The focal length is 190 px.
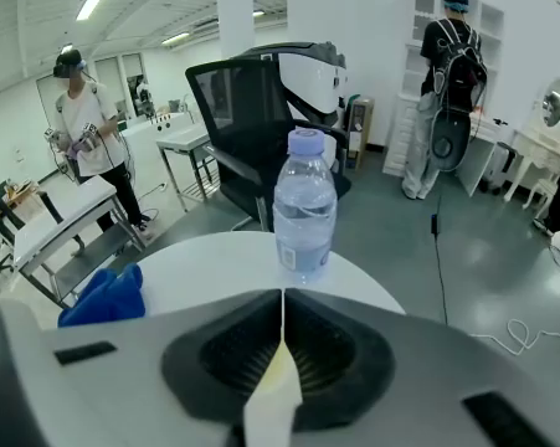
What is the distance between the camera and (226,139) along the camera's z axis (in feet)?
2.359

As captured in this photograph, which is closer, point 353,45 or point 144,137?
point 353,45

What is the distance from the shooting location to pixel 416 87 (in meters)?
1.253

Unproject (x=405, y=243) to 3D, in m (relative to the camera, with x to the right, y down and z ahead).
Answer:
(0.823, 0.155, 1.100)

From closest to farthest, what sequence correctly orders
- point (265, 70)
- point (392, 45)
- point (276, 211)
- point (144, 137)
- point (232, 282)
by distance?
point (276, 211), point (232, 282), point (265, 70), point (392, 45), point (144, 137)

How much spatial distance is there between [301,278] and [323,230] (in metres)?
0.088

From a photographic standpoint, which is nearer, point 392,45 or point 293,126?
point 293,126

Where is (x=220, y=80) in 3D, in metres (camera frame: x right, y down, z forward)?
(-0.264, -0.609, 0.641)

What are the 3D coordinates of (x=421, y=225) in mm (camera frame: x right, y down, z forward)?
(1051, 42, 1196)

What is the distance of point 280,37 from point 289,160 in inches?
199.07

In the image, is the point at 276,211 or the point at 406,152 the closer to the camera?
the point at 276,211

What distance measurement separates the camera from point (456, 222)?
1177 millimetres

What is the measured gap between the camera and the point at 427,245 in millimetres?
1075

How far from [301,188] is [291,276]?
13.2 centimetres

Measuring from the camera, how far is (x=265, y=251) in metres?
0.309

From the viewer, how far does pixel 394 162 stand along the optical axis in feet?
5.137

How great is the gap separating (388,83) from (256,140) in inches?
70.79

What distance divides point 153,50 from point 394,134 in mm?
6326

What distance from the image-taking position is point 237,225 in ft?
4.129

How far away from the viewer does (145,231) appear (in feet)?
4.987

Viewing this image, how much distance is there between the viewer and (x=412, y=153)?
124.3 centimetres

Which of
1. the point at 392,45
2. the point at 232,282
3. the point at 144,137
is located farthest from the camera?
the point at 144,137

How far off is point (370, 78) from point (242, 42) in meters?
1.386
